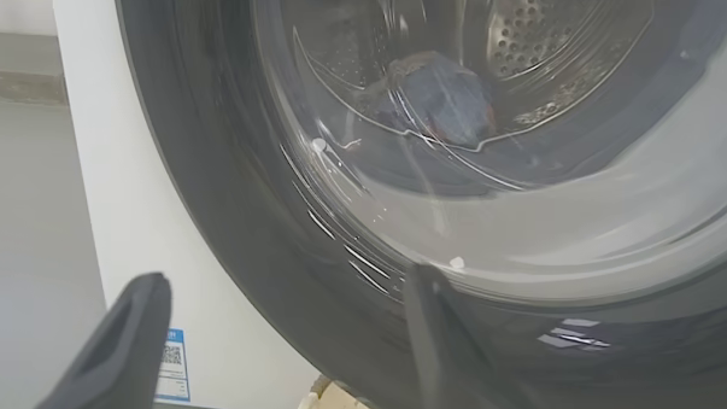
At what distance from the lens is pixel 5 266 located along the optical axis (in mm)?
729

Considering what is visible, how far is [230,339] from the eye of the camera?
1.774ft

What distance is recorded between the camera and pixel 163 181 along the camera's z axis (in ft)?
1.452

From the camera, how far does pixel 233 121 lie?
39.5 cm

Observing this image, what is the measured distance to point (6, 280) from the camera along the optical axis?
2.327ft
